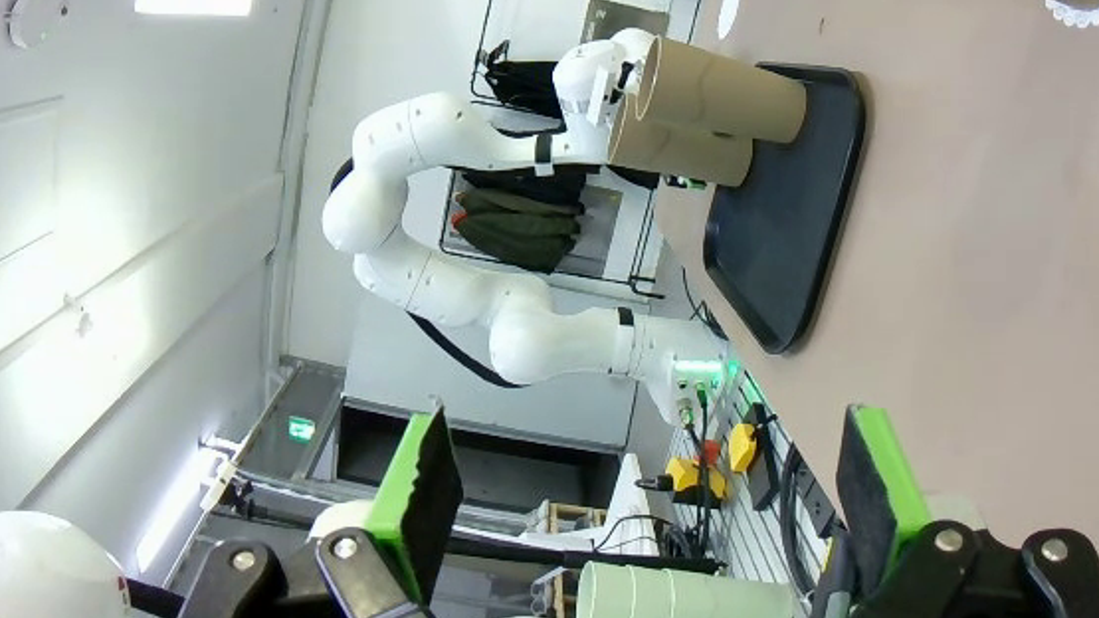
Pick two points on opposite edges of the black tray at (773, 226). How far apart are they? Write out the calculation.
Physical span ≈ 26.5 cm
Edges: (744, 319), (822, 68)
Apparent span = √((822 − 744)² + (319 − 68)²) = 263 px
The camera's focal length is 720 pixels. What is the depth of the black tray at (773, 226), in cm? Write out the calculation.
Depth = focal length × physical span ÷ apparent span = 720 × 26.5 ÷ 263 = 72.5 cm
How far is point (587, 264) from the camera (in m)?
4.676
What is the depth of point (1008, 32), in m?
0.394
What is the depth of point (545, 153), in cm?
109.4
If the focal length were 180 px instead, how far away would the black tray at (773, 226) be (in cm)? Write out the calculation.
Depth = focal length × physical span ÷ apparent span = 180 × 26.5 ÷ 263 = 18.1 cm
